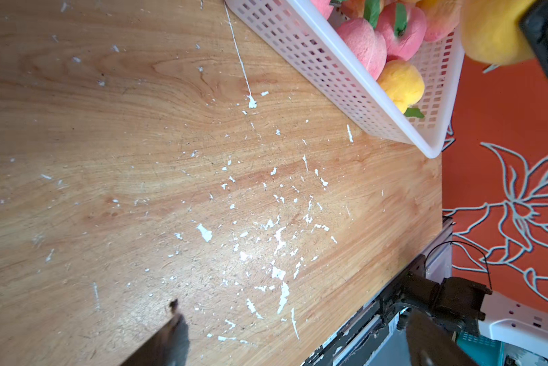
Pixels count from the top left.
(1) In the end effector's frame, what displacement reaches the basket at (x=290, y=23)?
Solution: left 0.0 centimetres; up 12.3 centimetres; forward 16.9 centimetres
